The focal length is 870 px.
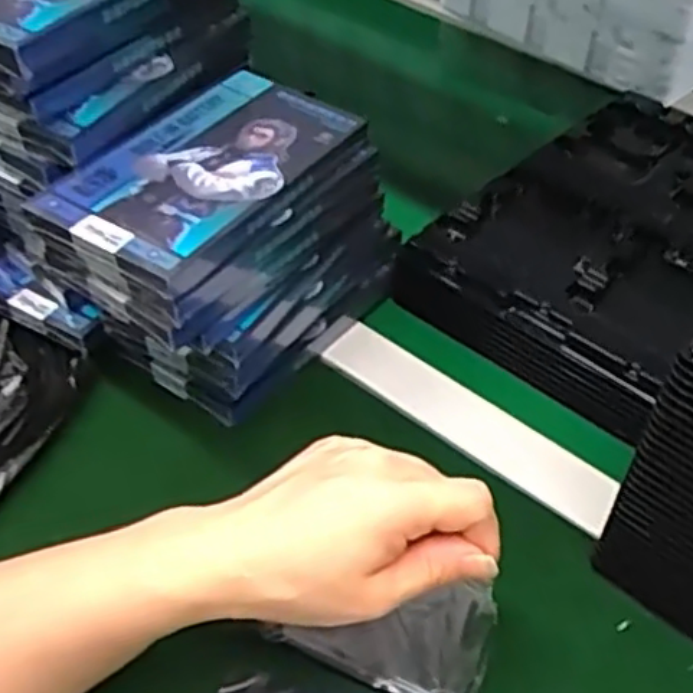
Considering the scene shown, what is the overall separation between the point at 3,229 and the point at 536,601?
1.283 ft

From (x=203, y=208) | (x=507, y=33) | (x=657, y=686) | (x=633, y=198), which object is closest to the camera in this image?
(x=657, y=686)

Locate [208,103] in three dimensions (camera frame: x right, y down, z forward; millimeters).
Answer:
(-78, -138, 511)

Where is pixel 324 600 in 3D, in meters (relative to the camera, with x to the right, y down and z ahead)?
(-0.008, 0.100, 0.342)

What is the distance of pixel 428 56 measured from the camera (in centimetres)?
98.0

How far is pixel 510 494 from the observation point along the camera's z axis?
0.48m

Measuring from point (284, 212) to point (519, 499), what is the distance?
0.20m

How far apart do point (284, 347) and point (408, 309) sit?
0.11 m

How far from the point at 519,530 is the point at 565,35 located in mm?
561

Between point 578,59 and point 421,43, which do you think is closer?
point 578,59

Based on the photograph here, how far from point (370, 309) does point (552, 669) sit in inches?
10.93

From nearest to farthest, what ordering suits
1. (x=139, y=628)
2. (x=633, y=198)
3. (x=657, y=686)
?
(x=139, y=628)
(x=657, y=686)
(x=633, y=198)

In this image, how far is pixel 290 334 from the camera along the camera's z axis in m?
0.53

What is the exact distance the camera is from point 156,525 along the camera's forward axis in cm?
37.6

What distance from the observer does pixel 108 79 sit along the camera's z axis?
0.49 metres

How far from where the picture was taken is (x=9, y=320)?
0.56 metres

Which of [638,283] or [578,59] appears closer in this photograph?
[638,283]

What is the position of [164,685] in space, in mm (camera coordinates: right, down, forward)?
(-83, 155, 405)

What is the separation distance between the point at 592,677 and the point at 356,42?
2.637 feet

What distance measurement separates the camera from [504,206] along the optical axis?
60.9 cm

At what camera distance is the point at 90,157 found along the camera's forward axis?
0.47m

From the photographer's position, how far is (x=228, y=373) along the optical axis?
48.6 centimetres
